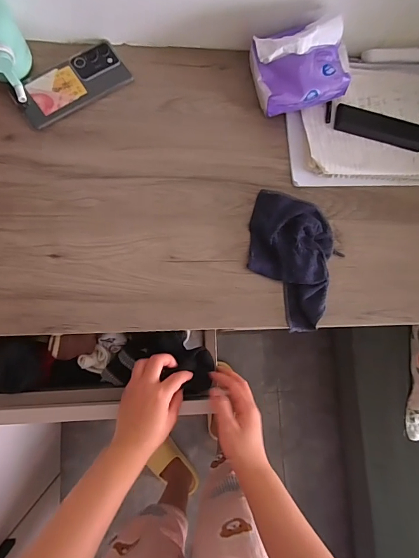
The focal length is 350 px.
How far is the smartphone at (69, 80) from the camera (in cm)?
51.1
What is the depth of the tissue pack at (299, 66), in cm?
50.6
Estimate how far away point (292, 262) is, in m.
0.492
